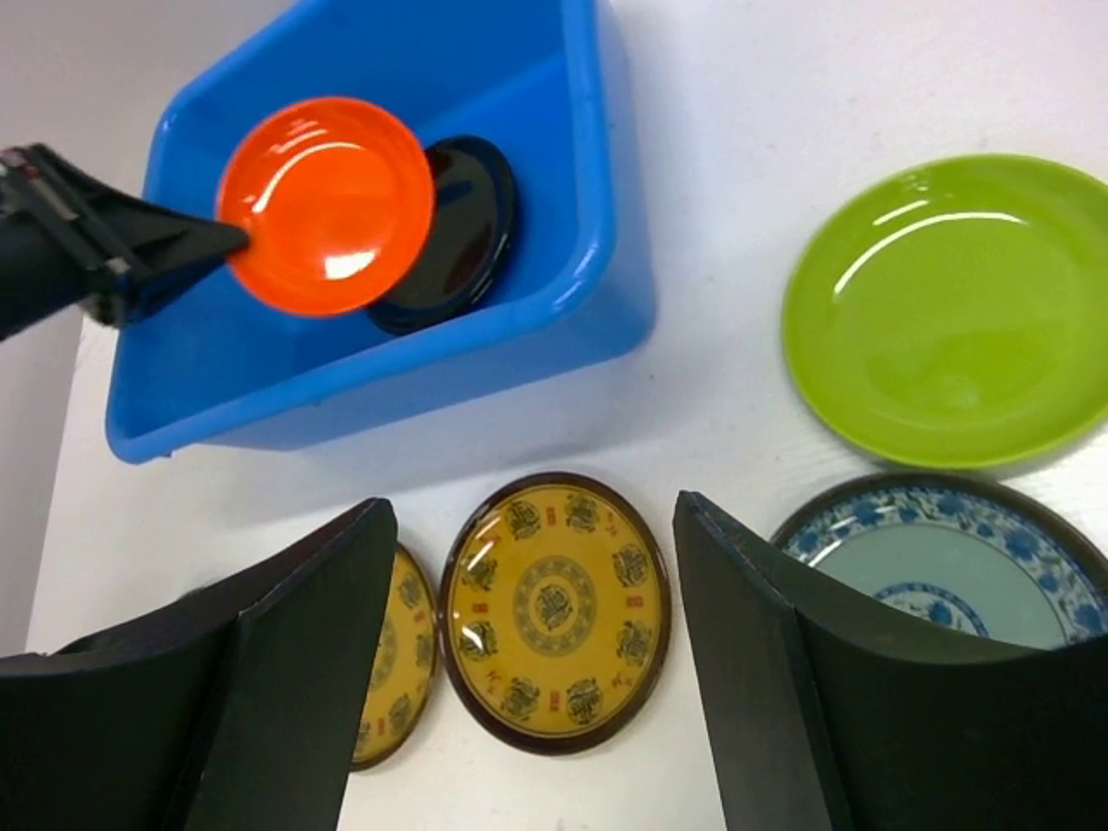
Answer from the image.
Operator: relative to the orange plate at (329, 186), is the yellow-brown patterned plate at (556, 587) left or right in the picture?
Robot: right
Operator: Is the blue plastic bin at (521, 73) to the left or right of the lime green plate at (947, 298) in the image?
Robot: left
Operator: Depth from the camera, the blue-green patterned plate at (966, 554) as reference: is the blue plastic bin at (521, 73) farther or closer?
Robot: farther
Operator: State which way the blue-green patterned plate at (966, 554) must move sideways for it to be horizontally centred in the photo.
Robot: left
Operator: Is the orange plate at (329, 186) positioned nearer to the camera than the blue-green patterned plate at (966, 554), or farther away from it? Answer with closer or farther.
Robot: farther
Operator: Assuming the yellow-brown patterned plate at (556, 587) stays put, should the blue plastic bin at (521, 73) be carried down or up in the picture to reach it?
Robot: down
